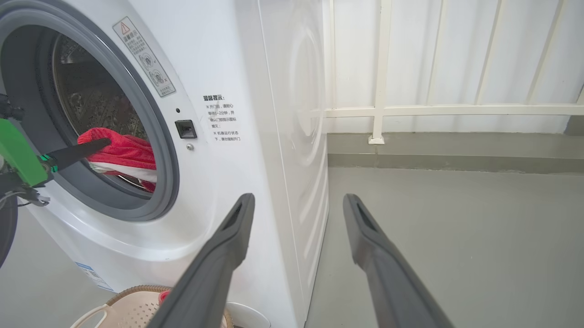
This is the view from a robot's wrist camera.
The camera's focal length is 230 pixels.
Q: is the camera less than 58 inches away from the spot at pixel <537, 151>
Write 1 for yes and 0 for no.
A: 1
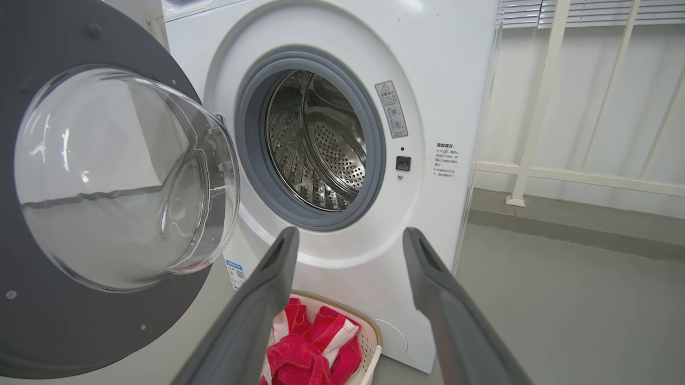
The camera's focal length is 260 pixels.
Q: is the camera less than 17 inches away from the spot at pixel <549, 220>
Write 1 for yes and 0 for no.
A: 0
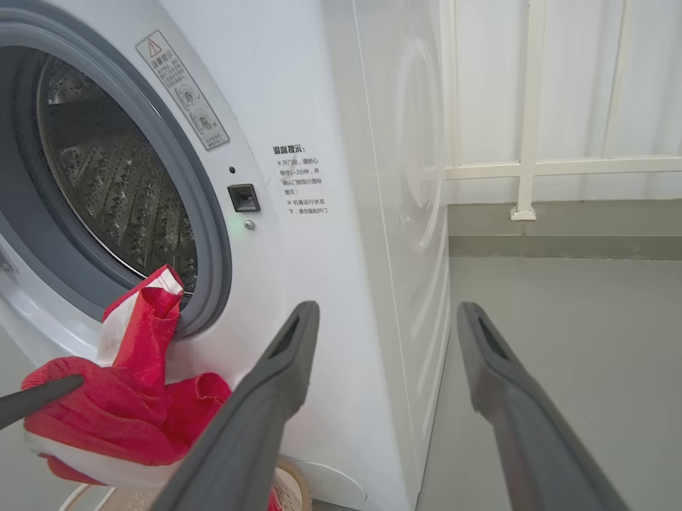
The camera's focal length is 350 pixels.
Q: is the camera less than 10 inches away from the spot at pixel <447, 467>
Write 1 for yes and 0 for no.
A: 0
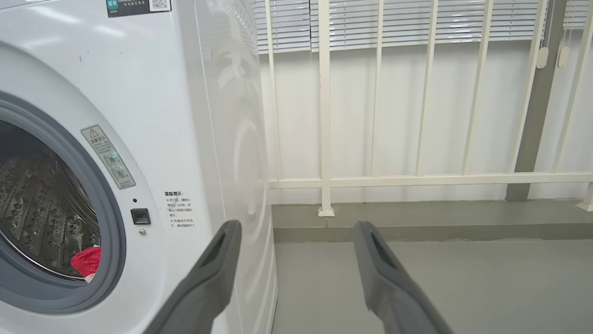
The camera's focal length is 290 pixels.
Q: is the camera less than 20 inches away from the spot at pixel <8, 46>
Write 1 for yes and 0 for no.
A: 1
